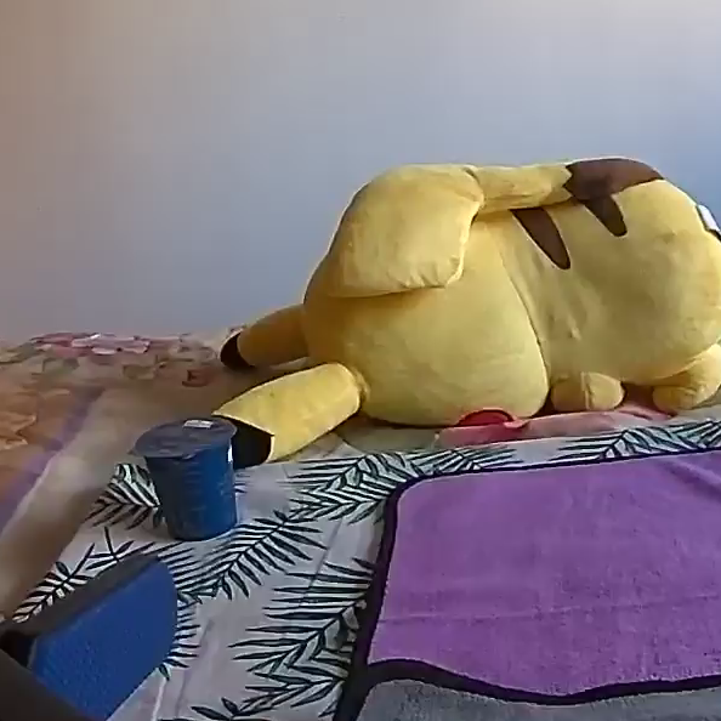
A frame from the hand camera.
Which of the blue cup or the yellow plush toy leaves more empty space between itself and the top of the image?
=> the blue cup
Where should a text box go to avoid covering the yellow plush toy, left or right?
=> left
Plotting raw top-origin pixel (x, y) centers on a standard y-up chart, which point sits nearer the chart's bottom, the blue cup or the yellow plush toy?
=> the yellow plush toy
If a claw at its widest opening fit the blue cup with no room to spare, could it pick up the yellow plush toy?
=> no
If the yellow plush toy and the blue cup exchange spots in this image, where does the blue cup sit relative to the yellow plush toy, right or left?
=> right
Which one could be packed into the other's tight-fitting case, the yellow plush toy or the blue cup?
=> the blue cup
